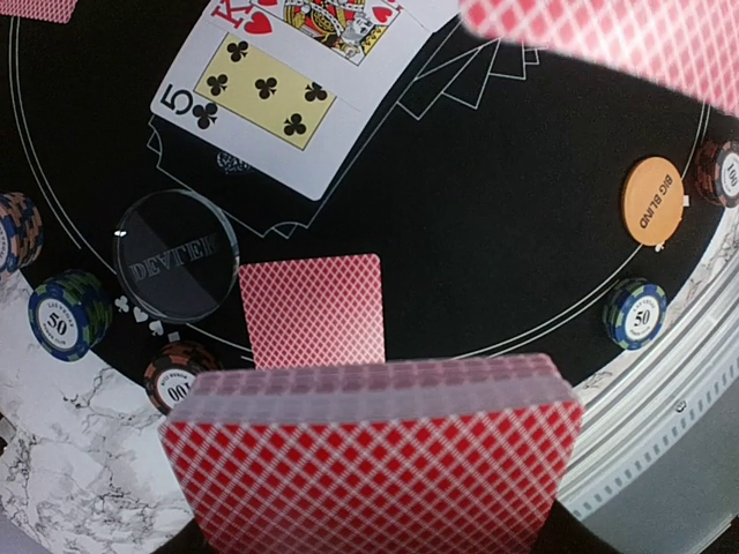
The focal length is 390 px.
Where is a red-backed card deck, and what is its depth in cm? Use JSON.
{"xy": [314, 311], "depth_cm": 17.5}
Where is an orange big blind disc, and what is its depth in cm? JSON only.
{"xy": [652, 191], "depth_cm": 16.8}
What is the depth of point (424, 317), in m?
0.182
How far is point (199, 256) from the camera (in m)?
0.154
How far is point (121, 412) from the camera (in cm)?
18.7
